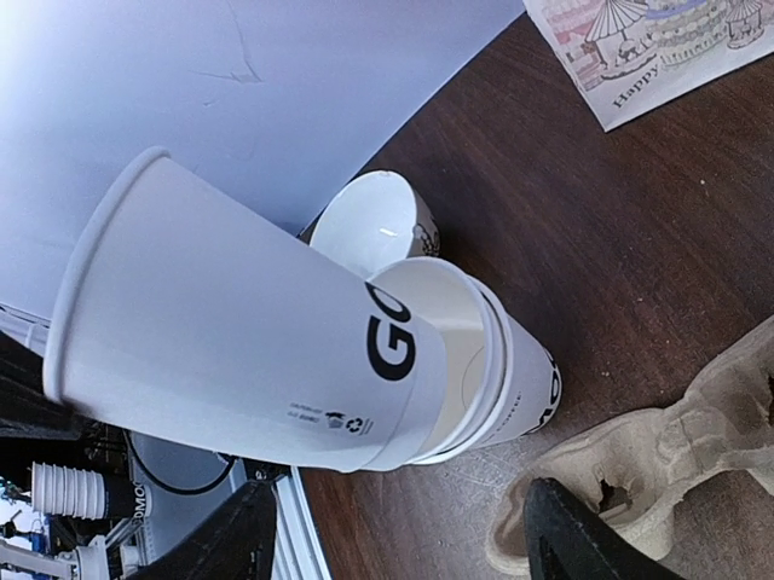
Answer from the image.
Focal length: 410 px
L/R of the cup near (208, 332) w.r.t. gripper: Left
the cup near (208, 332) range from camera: 8.4 centimeters
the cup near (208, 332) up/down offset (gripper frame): Up by 4.4 centimeters
